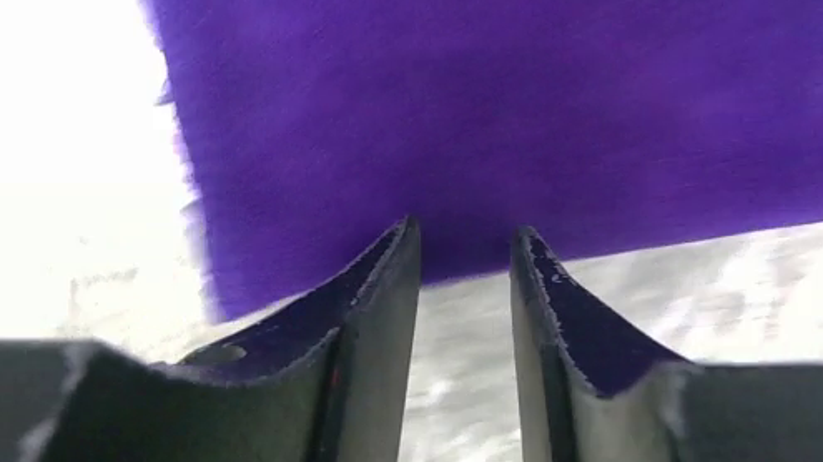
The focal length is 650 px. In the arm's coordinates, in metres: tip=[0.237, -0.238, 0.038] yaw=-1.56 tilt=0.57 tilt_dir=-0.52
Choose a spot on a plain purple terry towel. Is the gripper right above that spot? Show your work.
Plain purple terry towel: pixel (604, 2)
Where the gripper would land: (447, 208)
Error right in the picture: about 0.036 m
Error up in the picture: about 0.051 m
Picture right, in the arm's axes = (cos(yaw), sin(yaw)) = (cos(-1.56), sin(-1.56)) = (0.011, -1.000)
Picture up, in the arm's axes = (-sin(yaw), cos(yaw)) = (1.000, 0.011)
Move = error right * picture right + error up * picture up = 0.036 * (0.011, -1.000) + 0.051 * (1.000, 0.011) = (0.051, -0.035) m
Target = tip + move = (0.237, -0.238) + (0.051, -0.035) = (0.288, -0.273) m
Distance to move = sqrt(0.051^2 + (-0.035)^2) = 0.062 m
Lined up (within 0.02 m)? 0.062 >= 0.02, so no
